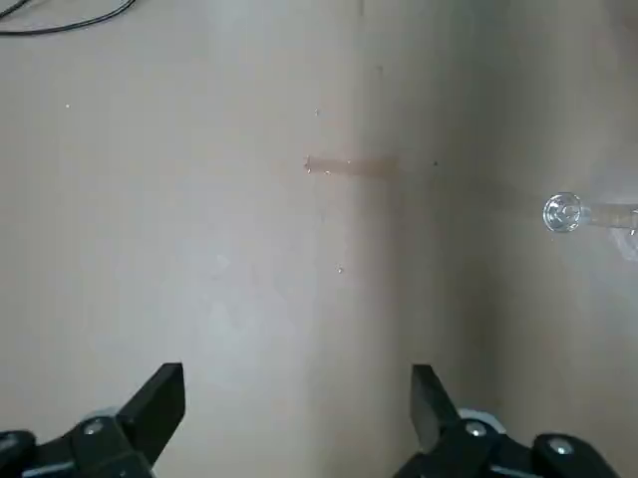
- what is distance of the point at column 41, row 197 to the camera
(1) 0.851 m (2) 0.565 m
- 2
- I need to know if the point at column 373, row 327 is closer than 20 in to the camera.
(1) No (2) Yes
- 1
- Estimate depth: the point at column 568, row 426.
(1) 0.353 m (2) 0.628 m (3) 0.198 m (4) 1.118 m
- 2
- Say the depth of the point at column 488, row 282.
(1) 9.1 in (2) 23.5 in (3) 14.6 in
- 2
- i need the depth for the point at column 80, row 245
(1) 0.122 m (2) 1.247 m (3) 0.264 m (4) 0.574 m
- 4
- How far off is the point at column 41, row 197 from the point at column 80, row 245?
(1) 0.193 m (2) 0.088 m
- 2
